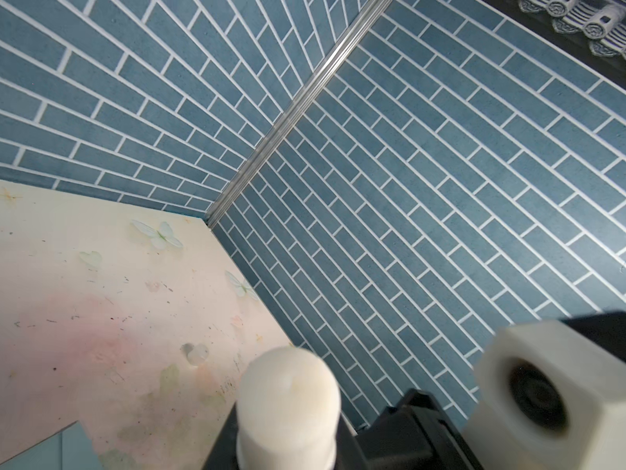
### Depth of pixel (531, 235) from the viewer? Use a full sentence.
In camera coordinates, pixel (531, 235) has a depth of 24.3 inches.

### Please tell me the depth of pixel (579, 90) as seen from the camera. Use a full sentence.
Pixel (579, 90) is at a depth of 24.1 inches.

### From where the camera stands, is pixel (135, 392) or pixel (456, 343) closer? Use a full sentence.
Between pixel (135, 392) and pixel (456, 343), the lens is nearest to pixel (135, 392).

